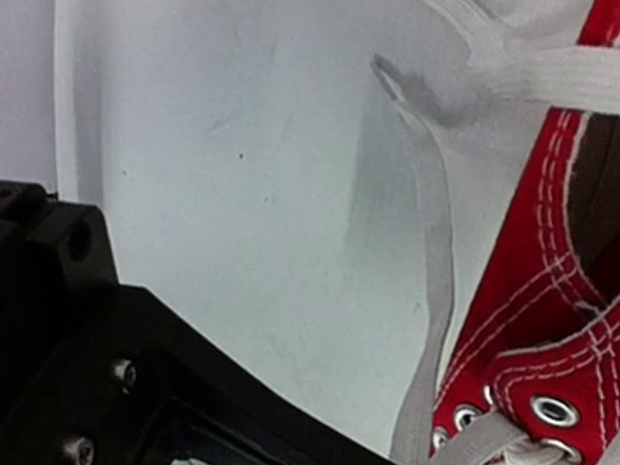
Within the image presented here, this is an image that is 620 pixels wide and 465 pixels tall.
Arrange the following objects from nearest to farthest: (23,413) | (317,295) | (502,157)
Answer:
1. (23,413)
2. (502,157)
3. (317,295)

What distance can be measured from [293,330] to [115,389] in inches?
6.79

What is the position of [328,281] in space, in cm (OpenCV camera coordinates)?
(0.8, 2.1, 25.3)

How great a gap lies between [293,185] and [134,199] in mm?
205

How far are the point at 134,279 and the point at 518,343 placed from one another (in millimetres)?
402

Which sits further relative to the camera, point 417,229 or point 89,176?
point 89,176

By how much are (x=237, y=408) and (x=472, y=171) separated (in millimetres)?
105

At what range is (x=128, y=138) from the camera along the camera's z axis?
414 millimetres

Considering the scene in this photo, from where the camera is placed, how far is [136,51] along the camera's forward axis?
374 millimetres

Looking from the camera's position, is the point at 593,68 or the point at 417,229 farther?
the point at 417,229

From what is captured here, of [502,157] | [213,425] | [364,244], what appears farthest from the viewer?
[364,244]

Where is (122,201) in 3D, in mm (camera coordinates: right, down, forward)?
(-146, -24, 452)

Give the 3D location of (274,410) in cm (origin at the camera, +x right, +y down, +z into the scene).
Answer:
(-0.8, 3.6, 12.0)

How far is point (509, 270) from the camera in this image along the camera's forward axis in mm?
103

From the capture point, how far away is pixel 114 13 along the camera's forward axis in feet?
1.314

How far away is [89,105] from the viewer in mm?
478

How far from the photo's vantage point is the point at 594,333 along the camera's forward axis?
88 mm

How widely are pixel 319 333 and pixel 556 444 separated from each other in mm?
168

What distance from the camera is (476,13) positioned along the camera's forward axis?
16.5cm

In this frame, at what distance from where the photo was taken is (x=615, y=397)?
0.293ft

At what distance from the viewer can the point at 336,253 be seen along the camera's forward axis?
24.4 cm

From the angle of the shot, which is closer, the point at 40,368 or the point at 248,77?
the point at 40,368

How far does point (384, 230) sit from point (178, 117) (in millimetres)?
173
